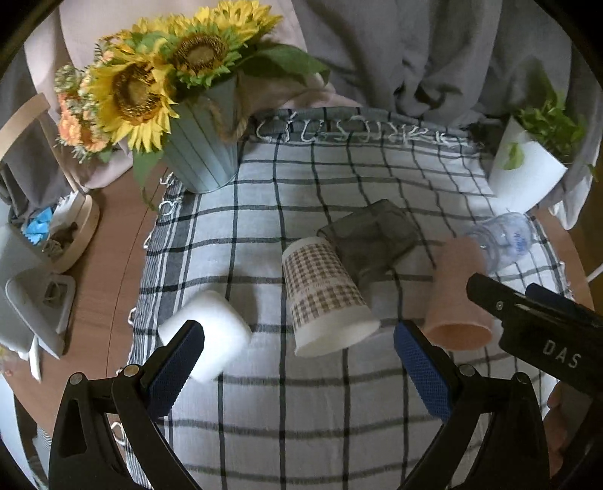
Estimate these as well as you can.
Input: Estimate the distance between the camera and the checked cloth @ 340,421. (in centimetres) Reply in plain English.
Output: Approximately 17.1 centimeters.
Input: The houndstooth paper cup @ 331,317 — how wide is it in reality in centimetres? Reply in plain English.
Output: About 5.7 centimeters, judging by the image.
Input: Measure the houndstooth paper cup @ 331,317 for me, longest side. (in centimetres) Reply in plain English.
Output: Around 10.3 centimeters long.
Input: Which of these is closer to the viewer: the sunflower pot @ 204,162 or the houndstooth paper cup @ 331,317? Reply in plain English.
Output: The houndstooth paper cup, I think.
